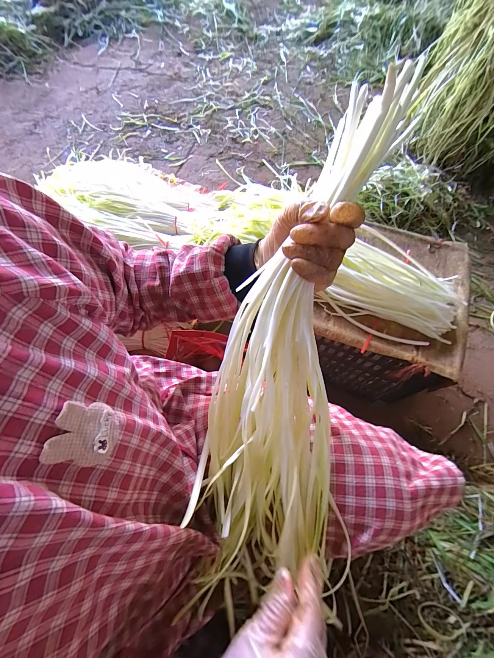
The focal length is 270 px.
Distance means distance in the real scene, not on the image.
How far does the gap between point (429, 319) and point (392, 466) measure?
0.354 m

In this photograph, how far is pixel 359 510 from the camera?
28.2 centimetres

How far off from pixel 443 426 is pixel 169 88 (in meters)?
1.878

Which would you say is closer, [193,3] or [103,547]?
[103,547]

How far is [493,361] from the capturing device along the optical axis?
2.759 feet

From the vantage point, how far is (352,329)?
55.5 centimetres

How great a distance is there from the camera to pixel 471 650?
0.443 m

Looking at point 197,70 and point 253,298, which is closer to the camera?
point 253,298

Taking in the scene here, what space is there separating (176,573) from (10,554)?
0.748 feet

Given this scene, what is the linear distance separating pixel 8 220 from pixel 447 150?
1.478 m

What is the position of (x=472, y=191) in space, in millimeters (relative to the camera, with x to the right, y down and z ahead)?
(934, -569, 1130)

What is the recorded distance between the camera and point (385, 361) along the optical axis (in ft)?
1.913

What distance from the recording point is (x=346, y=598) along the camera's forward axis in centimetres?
45.5

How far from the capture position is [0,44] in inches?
54.37

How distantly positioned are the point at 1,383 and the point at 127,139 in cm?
142.5

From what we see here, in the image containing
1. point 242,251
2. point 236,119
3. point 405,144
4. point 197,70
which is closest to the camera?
point 242,251

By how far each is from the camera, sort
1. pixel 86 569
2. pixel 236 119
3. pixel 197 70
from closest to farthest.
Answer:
pixel 86 569 → pixel 236 119 → pixel 197 70

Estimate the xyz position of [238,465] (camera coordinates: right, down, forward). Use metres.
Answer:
(-0.009, 0.159, 0.318)

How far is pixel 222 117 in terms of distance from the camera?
4.356 feet

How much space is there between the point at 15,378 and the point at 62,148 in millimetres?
1489

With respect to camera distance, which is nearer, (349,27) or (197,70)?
(197,70)

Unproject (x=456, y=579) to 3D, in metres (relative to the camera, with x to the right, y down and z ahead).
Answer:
(0.387, 0.463, 0.504)

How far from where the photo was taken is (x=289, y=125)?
131.5cm
